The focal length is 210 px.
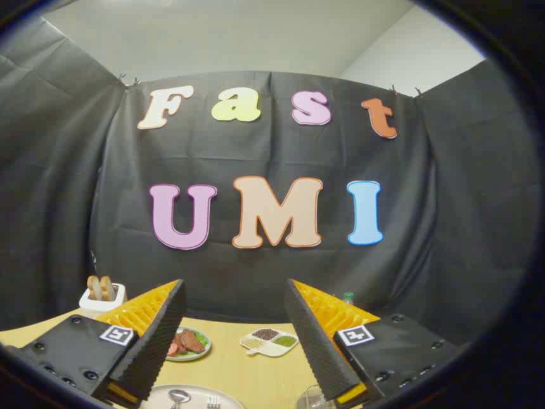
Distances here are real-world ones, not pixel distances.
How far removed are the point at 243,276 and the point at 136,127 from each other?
1.021 m

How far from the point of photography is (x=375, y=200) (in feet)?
2.813

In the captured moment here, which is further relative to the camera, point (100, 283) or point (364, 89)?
point (364, 89)

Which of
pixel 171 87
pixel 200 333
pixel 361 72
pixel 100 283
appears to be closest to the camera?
pixel 100 283

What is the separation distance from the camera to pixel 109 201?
0.780 meters

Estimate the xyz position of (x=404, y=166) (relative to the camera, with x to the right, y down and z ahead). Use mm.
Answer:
(672, -213, 875)

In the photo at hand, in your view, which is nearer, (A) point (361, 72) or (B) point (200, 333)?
(B) point (200, 333)

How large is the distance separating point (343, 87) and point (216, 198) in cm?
98.9

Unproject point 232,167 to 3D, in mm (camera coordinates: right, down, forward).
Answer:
(-168, -182, 870)

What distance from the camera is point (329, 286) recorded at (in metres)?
0.820

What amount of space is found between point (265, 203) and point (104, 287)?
2.272 ft

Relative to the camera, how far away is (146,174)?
2.750 ft

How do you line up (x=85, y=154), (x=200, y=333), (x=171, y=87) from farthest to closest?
(x=171, y=87) → (x=85, y=154) → (x=200, y=333)

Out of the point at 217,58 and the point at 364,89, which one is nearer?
the point at 364,89

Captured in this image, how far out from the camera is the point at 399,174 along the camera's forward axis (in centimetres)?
87.5

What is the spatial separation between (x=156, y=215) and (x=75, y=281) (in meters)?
0.624

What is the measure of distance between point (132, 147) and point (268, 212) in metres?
0.773

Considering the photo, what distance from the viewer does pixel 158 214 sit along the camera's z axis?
31.99 inches

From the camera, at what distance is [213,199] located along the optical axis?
2.765ft

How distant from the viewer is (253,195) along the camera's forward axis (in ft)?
2.807

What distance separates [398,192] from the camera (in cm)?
86.2

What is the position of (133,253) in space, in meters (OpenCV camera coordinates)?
(-0.631, 0.263, 0.776)

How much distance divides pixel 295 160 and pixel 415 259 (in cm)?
76.9
